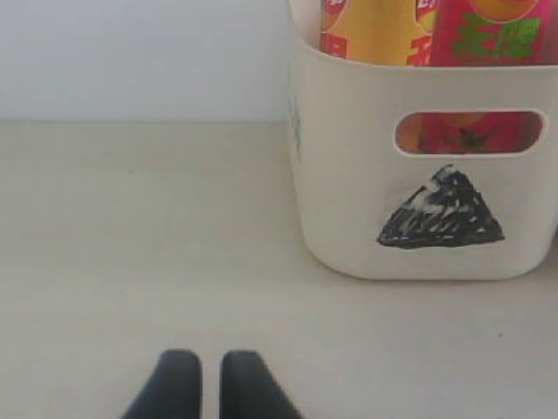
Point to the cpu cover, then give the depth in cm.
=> Not in frame.
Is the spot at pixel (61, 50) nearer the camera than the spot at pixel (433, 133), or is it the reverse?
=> The spot at pixel (433, 133).
